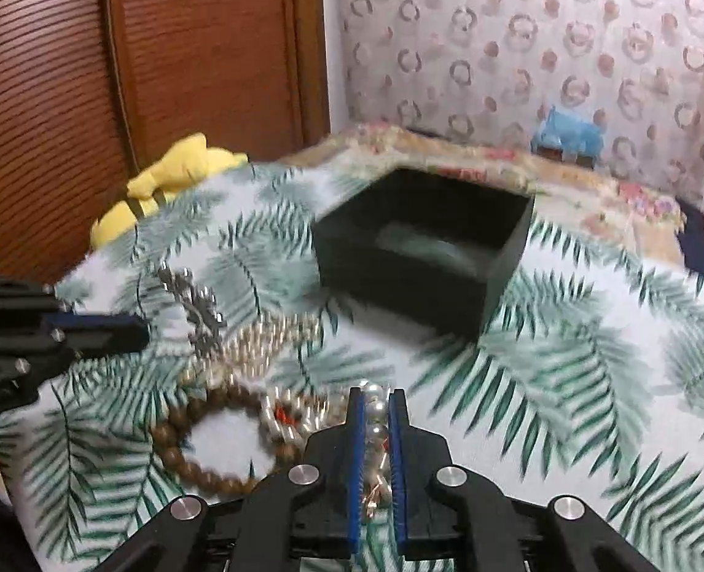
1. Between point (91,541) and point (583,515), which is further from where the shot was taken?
point (91,541)
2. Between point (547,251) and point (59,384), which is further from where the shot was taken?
point (547,251)
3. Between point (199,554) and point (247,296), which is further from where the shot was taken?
point (247,296)
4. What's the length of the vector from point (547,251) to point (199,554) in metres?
0.338
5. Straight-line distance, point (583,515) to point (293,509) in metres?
0.062
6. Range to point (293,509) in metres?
0.068
